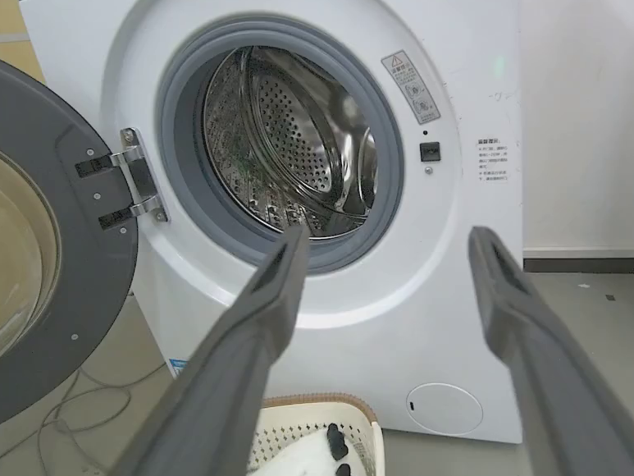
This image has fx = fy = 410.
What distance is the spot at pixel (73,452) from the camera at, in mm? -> 844
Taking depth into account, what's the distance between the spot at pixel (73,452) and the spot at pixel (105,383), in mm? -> 191
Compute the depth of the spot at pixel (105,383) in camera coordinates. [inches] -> 40.1
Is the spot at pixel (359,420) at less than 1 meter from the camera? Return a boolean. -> True
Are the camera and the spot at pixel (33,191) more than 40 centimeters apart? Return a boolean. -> True
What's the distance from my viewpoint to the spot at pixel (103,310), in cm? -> 60.9
